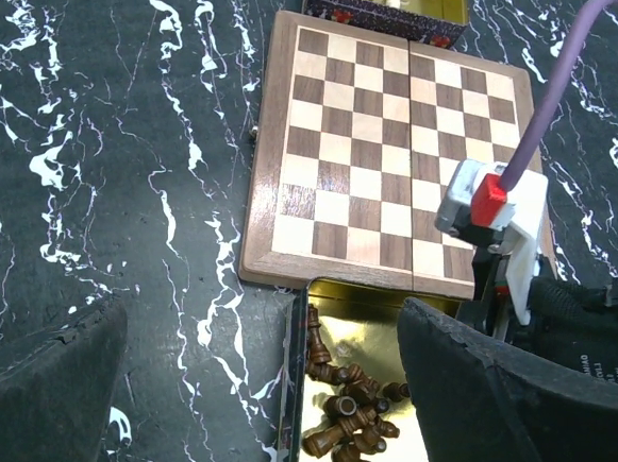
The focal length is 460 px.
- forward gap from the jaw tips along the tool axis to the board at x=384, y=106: 31.3 cm
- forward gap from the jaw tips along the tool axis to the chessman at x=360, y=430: 3.1 cm
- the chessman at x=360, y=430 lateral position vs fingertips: 6.9 cm right
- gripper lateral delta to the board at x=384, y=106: 11.5 cm right
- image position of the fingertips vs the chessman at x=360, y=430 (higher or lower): higher
